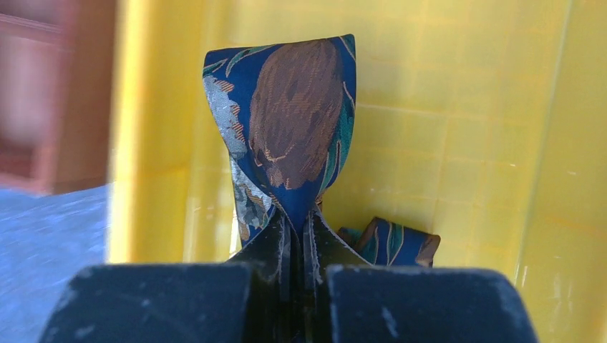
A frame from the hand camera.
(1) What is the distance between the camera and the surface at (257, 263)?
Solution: 7.6cm.
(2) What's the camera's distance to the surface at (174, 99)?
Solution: 16.9cm.
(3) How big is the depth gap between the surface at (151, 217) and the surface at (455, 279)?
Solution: 13.1cm.
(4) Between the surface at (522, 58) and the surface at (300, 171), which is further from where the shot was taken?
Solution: The surface at (522, 58).
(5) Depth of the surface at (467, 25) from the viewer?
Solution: 18.7cm.
